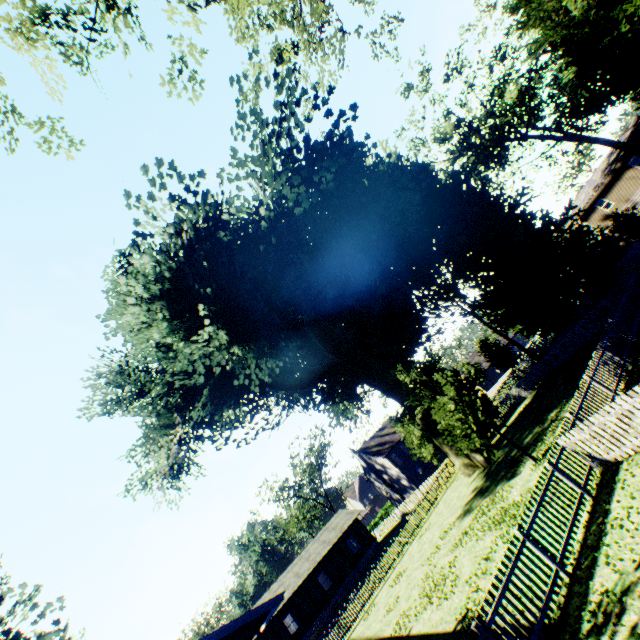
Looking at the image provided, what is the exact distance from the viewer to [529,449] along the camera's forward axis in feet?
58.7

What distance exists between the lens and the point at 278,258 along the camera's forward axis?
21.9 metres

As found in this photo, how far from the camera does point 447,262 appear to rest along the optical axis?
2812 cm

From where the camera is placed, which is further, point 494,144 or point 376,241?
point 494,144

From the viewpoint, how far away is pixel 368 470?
5684 centimetres

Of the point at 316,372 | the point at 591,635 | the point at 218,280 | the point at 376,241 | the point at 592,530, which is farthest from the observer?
the point at 316,372

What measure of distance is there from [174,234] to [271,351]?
40.2ft

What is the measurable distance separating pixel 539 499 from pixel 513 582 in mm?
2365

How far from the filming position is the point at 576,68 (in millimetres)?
19672

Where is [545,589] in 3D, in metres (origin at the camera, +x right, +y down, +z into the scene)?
(5.57, 6.66, 7.91)

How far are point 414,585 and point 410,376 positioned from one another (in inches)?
448

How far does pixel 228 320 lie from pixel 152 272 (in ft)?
17.4

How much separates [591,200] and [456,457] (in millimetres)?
37949

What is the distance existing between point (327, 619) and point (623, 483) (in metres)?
38.2

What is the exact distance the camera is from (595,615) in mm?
6137

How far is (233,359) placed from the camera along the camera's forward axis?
64.5ft

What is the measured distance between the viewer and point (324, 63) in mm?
10281

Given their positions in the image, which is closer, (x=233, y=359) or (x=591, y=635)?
(x=591, y=635)

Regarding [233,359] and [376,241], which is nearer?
[233,359]

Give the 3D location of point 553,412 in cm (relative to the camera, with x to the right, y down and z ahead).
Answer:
(1389, 550, 1903)

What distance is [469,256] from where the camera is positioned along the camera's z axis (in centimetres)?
2698

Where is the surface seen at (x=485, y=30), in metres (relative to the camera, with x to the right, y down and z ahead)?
(14.81, -25.91, 28.64)

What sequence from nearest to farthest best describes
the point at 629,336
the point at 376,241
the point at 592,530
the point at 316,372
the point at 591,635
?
1. the point at 591,635
2. the point at 592,530
3. the point at 629,336
4. the point at 376,241
5. the point at 316,372
